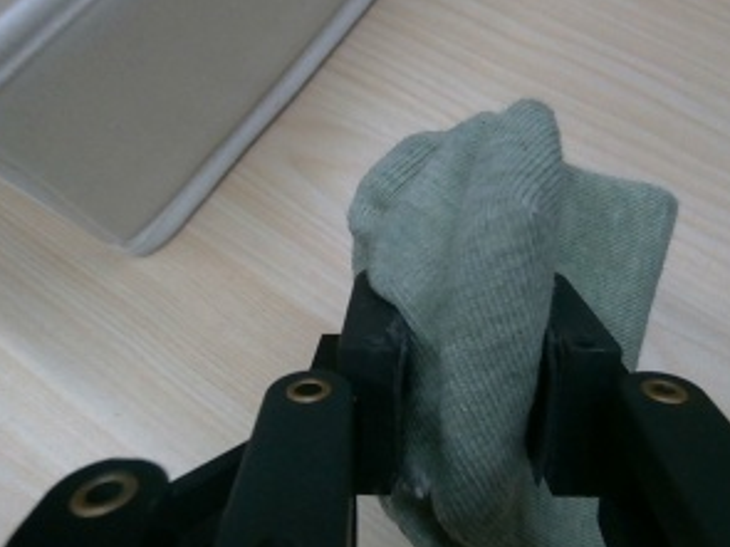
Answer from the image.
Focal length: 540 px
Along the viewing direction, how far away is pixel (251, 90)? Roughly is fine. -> 234 mm
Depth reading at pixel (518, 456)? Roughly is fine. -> 83 mm
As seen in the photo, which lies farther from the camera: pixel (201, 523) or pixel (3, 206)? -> pixel (3, 206)
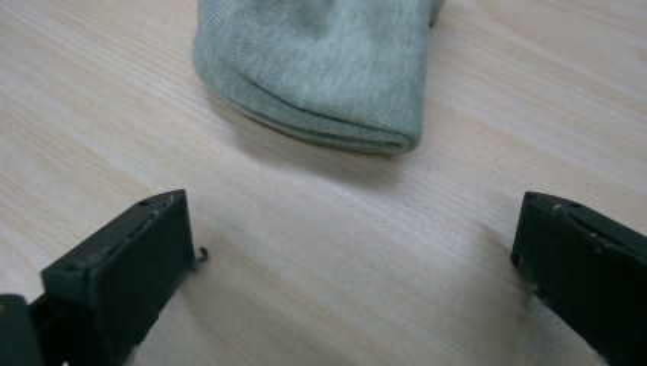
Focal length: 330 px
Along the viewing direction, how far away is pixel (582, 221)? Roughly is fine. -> 67 mm
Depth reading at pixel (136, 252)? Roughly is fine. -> 63 mm
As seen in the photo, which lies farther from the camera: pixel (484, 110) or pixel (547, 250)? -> pixel (484, 110)
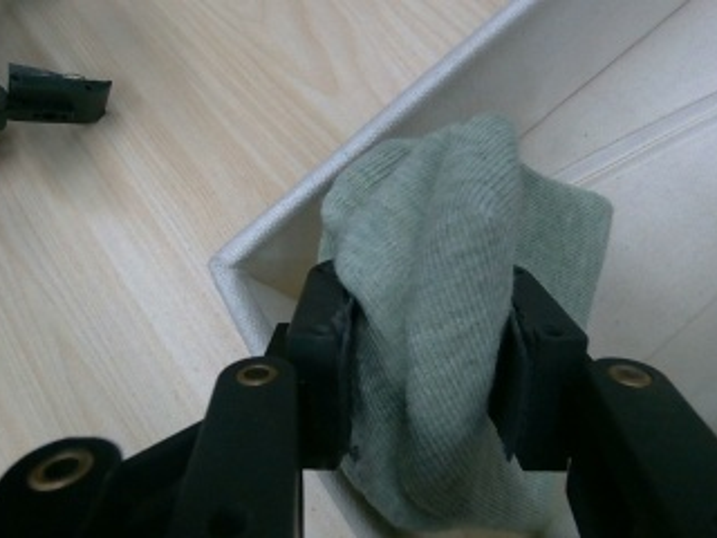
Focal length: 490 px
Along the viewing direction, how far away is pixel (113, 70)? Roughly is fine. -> 253 mm
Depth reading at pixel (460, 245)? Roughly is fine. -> 78 mm
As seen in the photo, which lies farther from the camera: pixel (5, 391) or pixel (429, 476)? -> pixel (5, 391)
